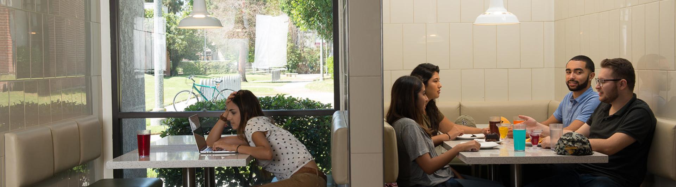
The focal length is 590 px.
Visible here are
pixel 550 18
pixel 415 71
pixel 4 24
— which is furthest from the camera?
pixel 550 18

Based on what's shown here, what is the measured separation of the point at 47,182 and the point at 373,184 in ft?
6.39

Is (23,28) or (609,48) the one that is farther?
(609,48)

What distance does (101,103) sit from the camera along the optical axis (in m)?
4.32

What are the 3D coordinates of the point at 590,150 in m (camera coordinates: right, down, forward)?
(1.24, 0.28, 2.90)

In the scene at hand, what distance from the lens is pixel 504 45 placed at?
18.2 feet

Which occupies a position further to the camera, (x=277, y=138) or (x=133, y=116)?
(x=133, y=116)

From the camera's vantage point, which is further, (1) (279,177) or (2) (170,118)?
(2) (170,118)

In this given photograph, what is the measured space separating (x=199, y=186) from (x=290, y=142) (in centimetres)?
151

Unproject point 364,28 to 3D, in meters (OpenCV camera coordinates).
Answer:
(0.13, -0.33, 2.96)

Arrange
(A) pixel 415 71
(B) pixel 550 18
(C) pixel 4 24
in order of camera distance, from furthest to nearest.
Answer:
(B) pixel 550 18
(A) pixel 415 71
(C) pixel 4 24

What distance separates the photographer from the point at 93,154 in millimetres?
3990

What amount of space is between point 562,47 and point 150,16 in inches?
141

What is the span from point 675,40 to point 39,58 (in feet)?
12.0

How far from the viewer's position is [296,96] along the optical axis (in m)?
4.57

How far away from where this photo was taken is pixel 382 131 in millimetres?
3004

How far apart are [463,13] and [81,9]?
328 cm

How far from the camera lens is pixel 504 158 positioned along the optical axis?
9.40 ft

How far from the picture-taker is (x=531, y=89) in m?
5.62

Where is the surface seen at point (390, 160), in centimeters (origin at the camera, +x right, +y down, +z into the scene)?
(28, 36, 316)

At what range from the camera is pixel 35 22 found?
10.9 feet

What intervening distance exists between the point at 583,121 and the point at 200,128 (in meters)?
2.54

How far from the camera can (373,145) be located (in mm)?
3027
